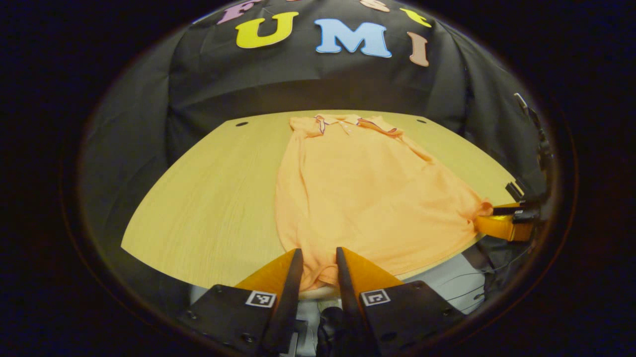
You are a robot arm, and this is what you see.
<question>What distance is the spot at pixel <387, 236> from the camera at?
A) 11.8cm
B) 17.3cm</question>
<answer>B</answer>
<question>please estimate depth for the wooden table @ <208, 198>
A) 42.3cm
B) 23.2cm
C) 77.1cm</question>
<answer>B</answer>
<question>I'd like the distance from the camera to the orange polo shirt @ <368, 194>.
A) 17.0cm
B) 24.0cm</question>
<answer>B</answer>
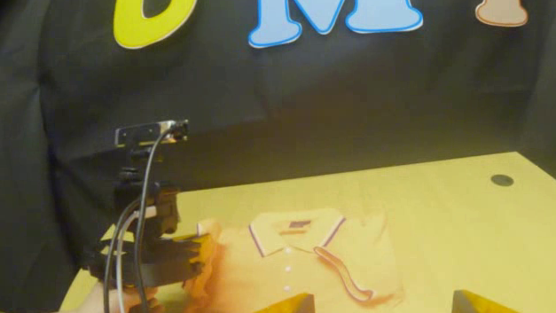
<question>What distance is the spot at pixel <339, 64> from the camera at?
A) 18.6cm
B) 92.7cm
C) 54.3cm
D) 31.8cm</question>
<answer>C</answer>
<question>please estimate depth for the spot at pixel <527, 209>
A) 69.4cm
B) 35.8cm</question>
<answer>B</answer>
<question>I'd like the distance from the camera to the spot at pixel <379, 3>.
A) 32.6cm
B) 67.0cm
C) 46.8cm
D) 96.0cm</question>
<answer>C</answer>
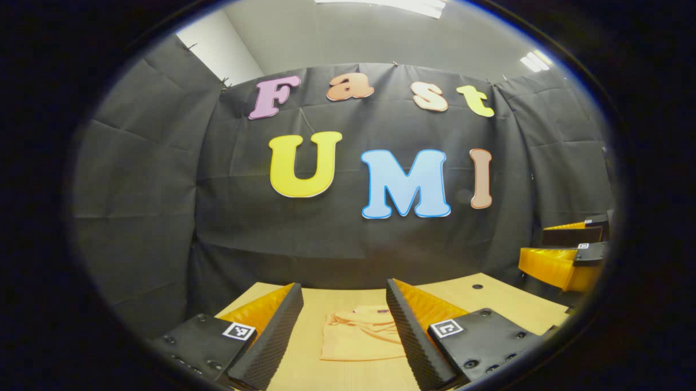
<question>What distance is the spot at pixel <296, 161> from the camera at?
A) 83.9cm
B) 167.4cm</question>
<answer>A</answer>
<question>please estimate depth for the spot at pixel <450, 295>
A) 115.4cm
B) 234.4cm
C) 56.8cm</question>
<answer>C</answer>
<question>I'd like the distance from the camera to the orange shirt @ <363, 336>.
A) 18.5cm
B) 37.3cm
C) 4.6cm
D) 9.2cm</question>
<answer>B</answer>
